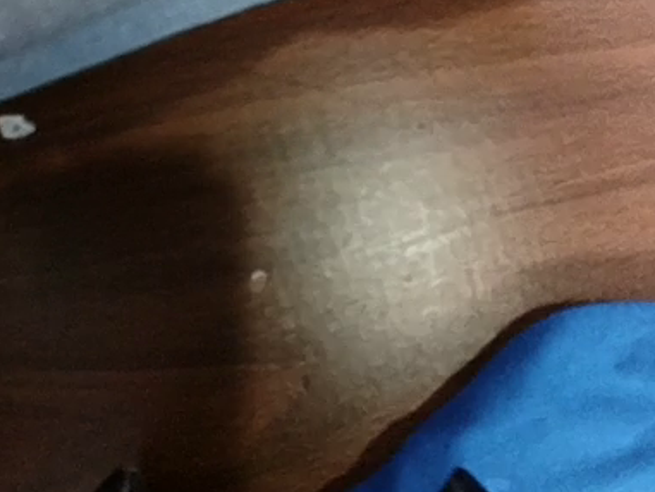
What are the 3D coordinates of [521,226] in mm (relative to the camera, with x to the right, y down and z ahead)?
(37, -3, 106)

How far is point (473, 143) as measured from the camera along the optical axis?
0.105 metres

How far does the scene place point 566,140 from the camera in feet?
0.351

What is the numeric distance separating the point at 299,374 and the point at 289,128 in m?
0.044

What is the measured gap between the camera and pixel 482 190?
0.105 meters

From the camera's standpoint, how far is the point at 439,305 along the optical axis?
0.104 m

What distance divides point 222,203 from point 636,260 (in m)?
0.084

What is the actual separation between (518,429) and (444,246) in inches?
1.42

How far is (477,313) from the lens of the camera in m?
0.105

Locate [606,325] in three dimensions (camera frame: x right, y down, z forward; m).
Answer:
(0.052, 0.016, 0.100)

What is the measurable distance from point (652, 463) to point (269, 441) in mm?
77

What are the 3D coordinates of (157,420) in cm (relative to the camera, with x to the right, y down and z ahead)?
(-3.0, 3.2, 9.9)

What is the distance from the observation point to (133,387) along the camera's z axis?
9.9cm

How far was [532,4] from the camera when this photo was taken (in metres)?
0.107

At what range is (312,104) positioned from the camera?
0.335 feet

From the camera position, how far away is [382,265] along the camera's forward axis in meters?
0.103

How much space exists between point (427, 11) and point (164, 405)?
0.292ft

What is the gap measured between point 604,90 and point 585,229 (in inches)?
1.16
